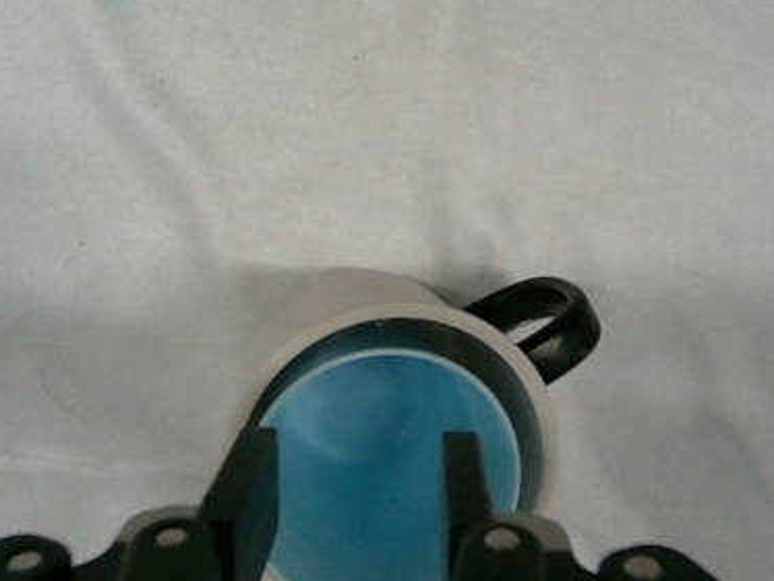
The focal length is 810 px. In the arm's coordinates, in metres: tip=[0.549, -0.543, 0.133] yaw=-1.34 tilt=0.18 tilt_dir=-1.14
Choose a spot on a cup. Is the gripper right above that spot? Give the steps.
Cup: pixel (381, 559)
Going straight down, the gripper lands at: (327, 382)
Gap right in the picture ≈ 0.010 m
Gap up in the picture ≈ -0.036 m
Picture right, in the arm's axes = (cos(yaw), sin(yaw)) = (cos(-1.34), sin(-1.34)) = (0.229, -0.973)
Picture up, in the arm's axes = (-sin(yaw), cos(yaw)) = (0.973, 0.229)
Move = gap right × picture right + gap up × picture up = 0.010 × (0.229, -0.973) + (-0.036) × (0.973, 0.229) = (-0.033, -0.018) m
New position = tip + move = (0.549, -0.543) + (-0.033, -0.018) = (0.516, -0.561) m
Length of the move = √((-0.033)² + (-0.018)²) = 0.038 m
Lined up (within 0.02 m)? 0.038 ≥ 0.02, so no
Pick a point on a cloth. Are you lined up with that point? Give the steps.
Cloth: pixel (160, 5)
Going straight down, the gripper lands at: (327, 382)
Gap right in the picture ≈ -0.051 m
Gap up in the picture ≈ 0.124 m
Picture right, in the arm's axes = (cos(yaw), sin(yaw)) = (cos(-1.34), sin(-1.34)) = (0.229, -0.973)
Picture up, in the arm's axes = (-sin(yaw), cos(yaw)) = (0.973, 0.229)
Move = gap right × picture right + gap up × picture up = -0.051 × (0.229, -0.973) + 0.124 × (0.973, 0.229) = (0.109, 0.078) m
New position = tip + move = (0.549, -0.543) + (0.109, 0.078) = (0.658, -0.465) m
Length of the move = √(0.109² + 0.078²) = 0.134 m
Lined up (within 0.02 m)? 0.134 ≥ 0.02, so no
